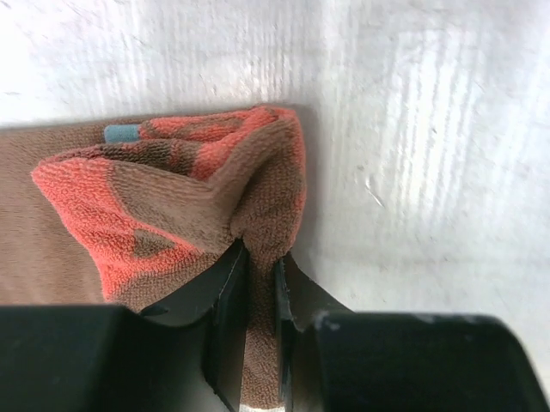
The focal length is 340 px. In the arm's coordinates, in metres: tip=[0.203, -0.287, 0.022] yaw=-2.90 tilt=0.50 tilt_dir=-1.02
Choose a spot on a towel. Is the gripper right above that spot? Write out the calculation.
Towel: pixel (155, 205)
Where the gripper would land: (261, 248)
Offset right in the image ≈ -0.038 m
Offset up in the image ≈ 0.024 m
Image right, in the arm's axes = (cos(yaw), sin(yaw)) = (cos(-2.90), sin(-2.90)) = (-0.971, -0.239)
Image up, in the arm's axes = (-sin(yaw), cos(yaw)) = (0.239, -0.971)
Move = offset right × image right + offset up × image up = -0.038 × (-0.971, -0.239) + 0.024 × (0.239, -0.971) = (0.043, -0.014) m
Goal = tip + move = (0.203, -0.287) + (0.043, -0.014) = (0.246, -0.301) m
Distance to move = √(0.043² + (-0.014)²) = 0.045 m
Lined up (within 0.02 m)? 0.045 ≥ 0.02, so no
